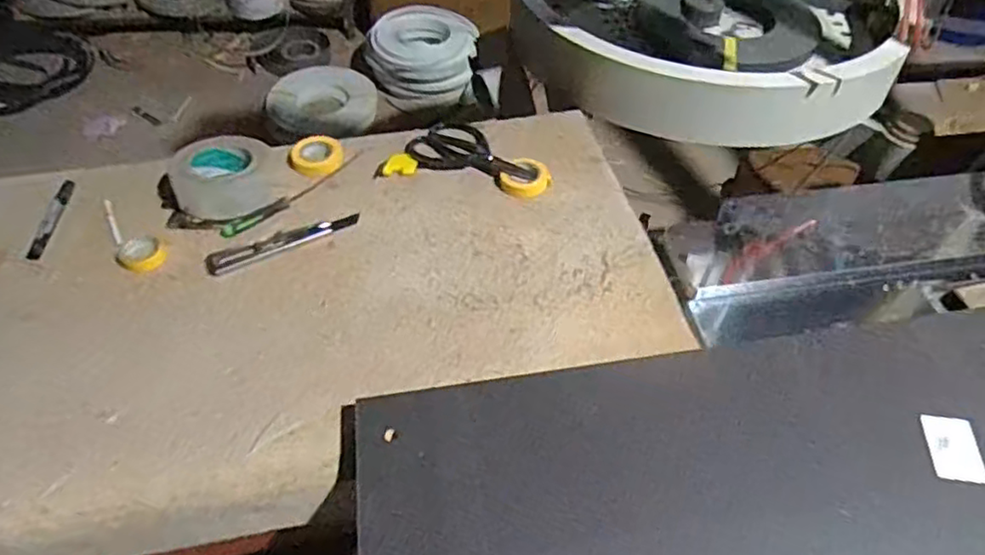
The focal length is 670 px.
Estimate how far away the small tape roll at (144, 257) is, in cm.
78.2
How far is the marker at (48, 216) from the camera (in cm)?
81.8
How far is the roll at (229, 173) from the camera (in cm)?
84.5
